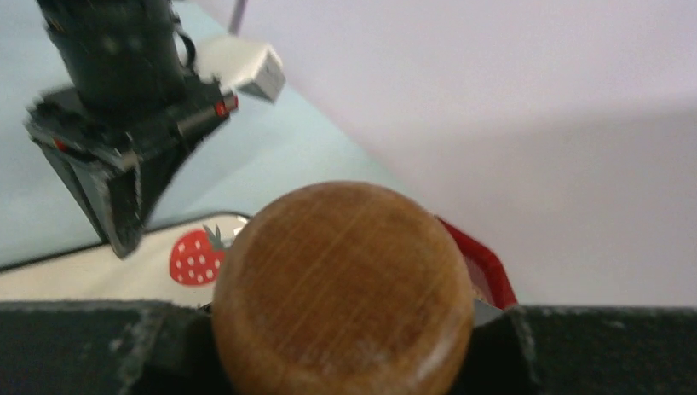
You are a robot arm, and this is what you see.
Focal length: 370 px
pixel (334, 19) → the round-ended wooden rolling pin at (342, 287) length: 0.585 m
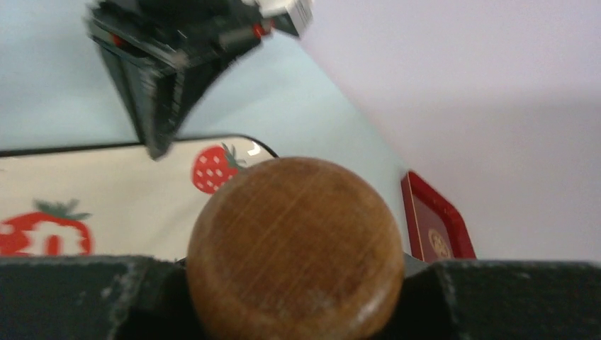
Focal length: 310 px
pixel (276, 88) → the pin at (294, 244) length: 0.405 m
